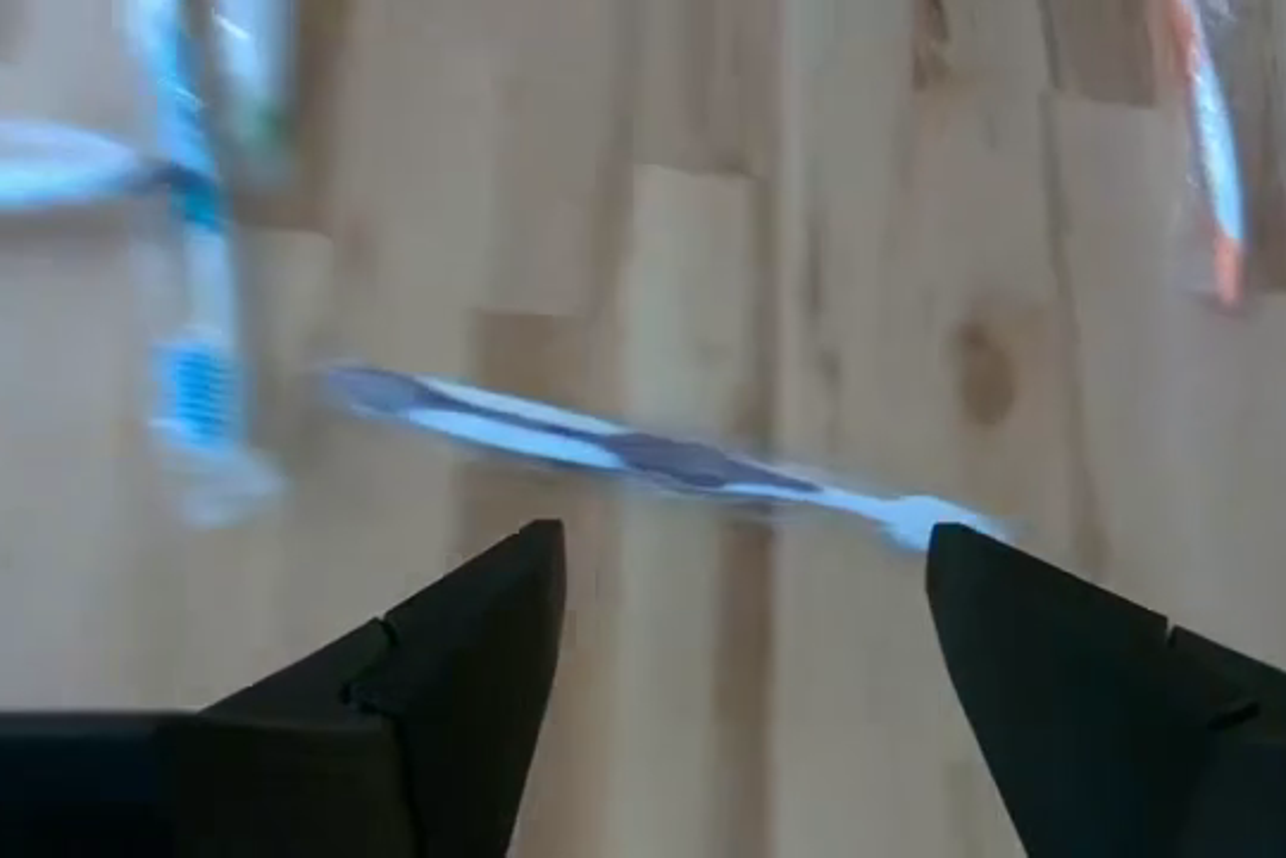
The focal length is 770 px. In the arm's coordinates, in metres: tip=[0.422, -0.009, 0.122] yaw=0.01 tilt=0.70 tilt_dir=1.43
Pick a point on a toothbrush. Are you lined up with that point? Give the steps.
Toothbrush: pixel (498, 420)
Where the gripper would land if lowered vertically: (668, 636)
Gap right in the image ≈ -0.047 m
Gap up in the image ≈ 0.055 m
Image right, in the arm's axes = (cos(yaw), sin(yaw)) = (cos(0.01), sin(0.01)) = (1.000, 0.010)
Image up, in the arm's axes = (-sin(yaw), cos(yaw)) = (-0.010, 1.000)
Move = gap right * image right + gap up * image up = -0.047 * (1.000, 0.010) + 0.055 * (-0.010, 1.000) = (-0.048, 0.055) m
New position = tip + move = (0.422, -0.009) + (-0.048, 0.055) = (0.374, 0.046) m
Length of the move = sqrt((-0.048)^2 + 0.055^2) = 0.073 m
Lined up (within 0.02 m)? 0.073 >= 0.02, so no
